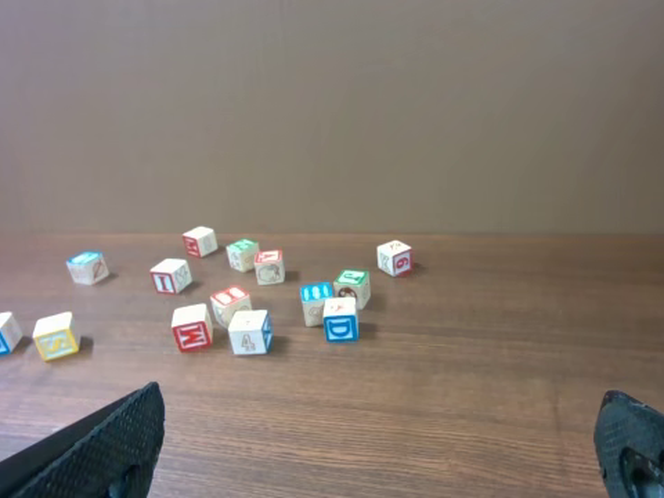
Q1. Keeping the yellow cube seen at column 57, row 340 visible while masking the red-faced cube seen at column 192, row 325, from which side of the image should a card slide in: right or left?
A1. right

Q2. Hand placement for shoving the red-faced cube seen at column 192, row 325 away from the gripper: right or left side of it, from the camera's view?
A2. right

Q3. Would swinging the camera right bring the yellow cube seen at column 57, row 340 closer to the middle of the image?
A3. no

